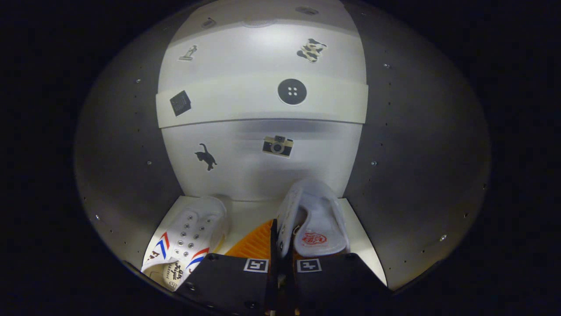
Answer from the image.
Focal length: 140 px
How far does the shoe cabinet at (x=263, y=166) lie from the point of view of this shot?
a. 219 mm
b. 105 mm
a
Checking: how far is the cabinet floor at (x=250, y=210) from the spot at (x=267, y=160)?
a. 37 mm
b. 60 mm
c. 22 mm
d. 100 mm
d
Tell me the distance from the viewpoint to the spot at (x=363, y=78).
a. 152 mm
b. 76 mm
a
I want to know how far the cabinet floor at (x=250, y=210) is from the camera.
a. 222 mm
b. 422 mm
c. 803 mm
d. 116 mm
a
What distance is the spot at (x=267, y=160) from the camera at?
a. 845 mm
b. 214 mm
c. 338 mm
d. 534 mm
b
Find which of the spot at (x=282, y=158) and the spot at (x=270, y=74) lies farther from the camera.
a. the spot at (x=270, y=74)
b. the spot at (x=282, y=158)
b
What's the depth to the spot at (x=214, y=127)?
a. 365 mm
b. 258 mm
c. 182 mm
c
